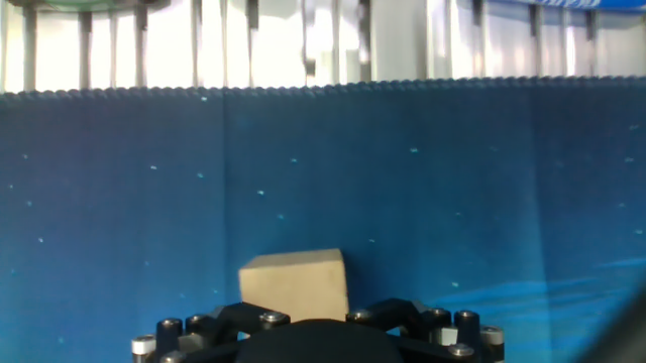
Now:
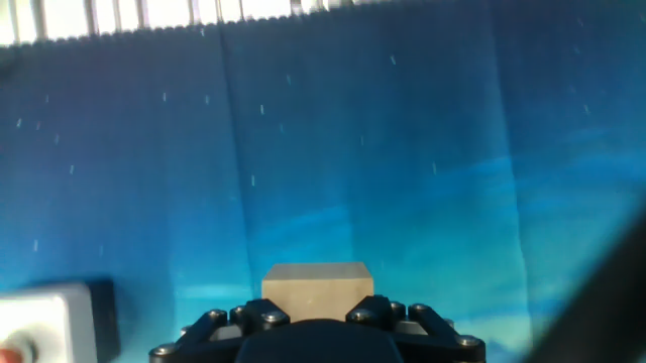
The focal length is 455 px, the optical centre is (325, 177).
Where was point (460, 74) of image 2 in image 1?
[490, 169]
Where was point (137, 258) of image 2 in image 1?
[101, 344]
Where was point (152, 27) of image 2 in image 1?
[149, 87]
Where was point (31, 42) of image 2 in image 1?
[16, 92]
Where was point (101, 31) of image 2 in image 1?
[93, 87]
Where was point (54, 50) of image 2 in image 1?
[39, 103]
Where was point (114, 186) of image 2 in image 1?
[86, 259]
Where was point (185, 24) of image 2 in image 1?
[185, 87]
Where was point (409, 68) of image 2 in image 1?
[431, 157]
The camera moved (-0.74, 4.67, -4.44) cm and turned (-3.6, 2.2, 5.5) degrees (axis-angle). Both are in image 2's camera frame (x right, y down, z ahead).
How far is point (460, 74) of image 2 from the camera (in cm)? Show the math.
In image 1: (490, 169)
Lens distortion: small
With the camera's turn undone = (490, 169) rotated by (3.6, -2.2, -5.5) degrees = (468, 126)
Parallax in y = 126 - 74 = 52 px
Pixels from centre = 126 - 177 = -51 px
Depth = (focal length * move down - pixels from centre * move ahead) / parallax = (455 * 4.67 - (-51) * (-4.44)) / 52 = (2124.85 - 226.44) / 52 = 1898.41 / 52 = 36.5 cm
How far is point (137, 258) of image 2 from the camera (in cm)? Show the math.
In image 1: (101, 344)
Lens distortion: small
With the camera's turn undone = (101, 344) rotated by (3.6, -2.2, -5.5) degrees = (100, 336)
Parallax in y = 336 - 258 = 78 px
Pixels from centre = 336 - 177 = 159 px
Depth = (focal length * move down - pixels from centre * move ahead) / parallax = (455 * 4.67 - 159 * (-4.44)) / 78 = (2124.85 - (-705.96)) / 78 = 2830.81 / 78 = 36.3 cm
